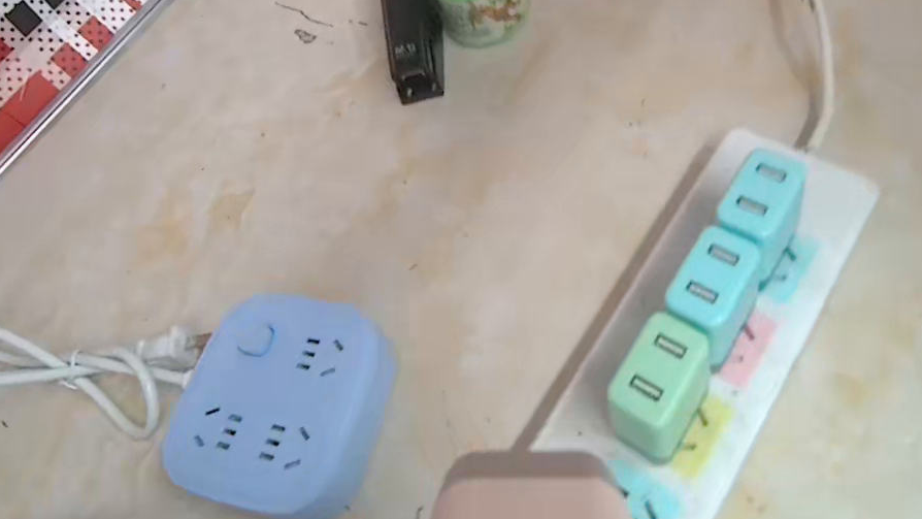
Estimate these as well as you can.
The distance between the lens and the long white power strip @ <671, 493> is 28.1 centimetres.
In reality, the blue square socket block @ <272, 432> is 10.2 centimetres wide.
The distance from the long white power strip @ <671, 493> to the blue square socket block @ <272, 432> is 18.6 centimetres.
